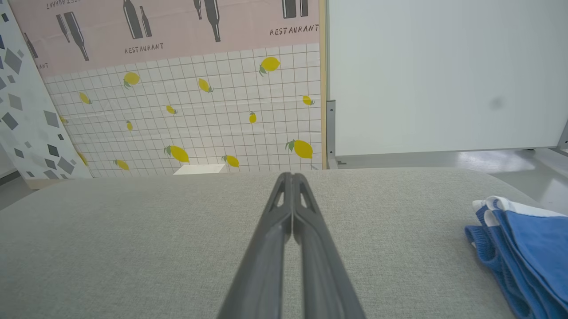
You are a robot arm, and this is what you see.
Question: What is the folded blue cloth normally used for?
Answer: Probably wiping or drying things

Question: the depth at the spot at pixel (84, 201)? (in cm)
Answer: approximately 42.0 cm

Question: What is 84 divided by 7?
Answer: 84 divided by 7 is 12.

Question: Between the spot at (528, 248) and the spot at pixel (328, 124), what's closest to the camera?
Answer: the spot at (528, 248)

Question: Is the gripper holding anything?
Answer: No, the gripper's fingers are closed together with nothing visible between them.

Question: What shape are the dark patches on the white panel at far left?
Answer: Mostly diamonds or tilted squares

